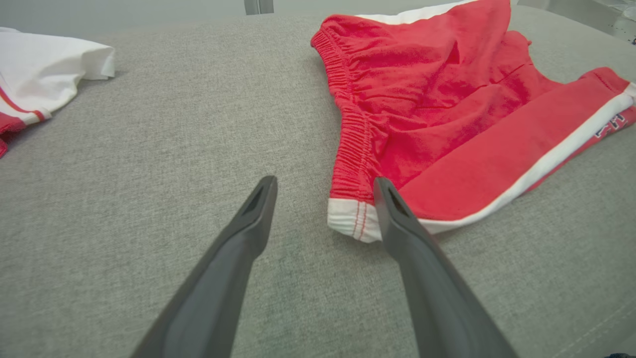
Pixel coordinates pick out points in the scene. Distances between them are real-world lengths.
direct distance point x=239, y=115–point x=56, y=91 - 155 mm.
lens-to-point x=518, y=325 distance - 114 mm.
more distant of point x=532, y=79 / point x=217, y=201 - Point x=532, y=79.
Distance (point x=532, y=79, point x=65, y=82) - 392 mm.
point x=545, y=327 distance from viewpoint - 114 mm.
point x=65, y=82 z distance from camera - 188 mm.
